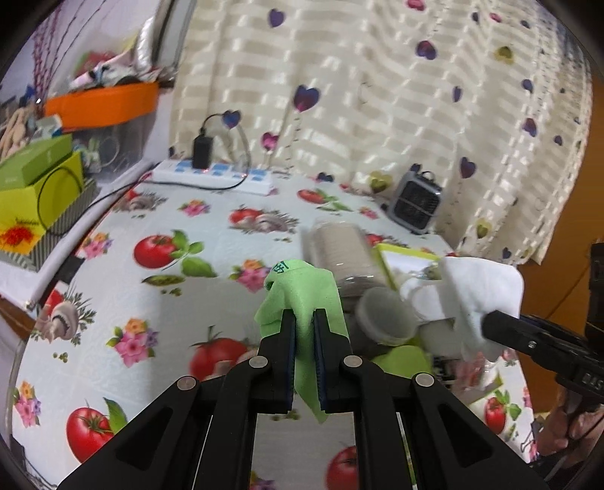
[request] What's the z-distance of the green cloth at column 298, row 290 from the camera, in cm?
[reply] roughly 11.6 cm
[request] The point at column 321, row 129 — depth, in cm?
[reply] roughly 48.3 cm
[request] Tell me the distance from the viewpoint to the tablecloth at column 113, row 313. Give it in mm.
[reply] roughly 189 mm
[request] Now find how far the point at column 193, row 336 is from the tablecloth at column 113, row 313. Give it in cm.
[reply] roughly 10.1 cm
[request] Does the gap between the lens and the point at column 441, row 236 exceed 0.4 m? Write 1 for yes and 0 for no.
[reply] 1
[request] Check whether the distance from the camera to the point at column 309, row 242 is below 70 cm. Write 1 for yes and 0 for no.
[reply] 1
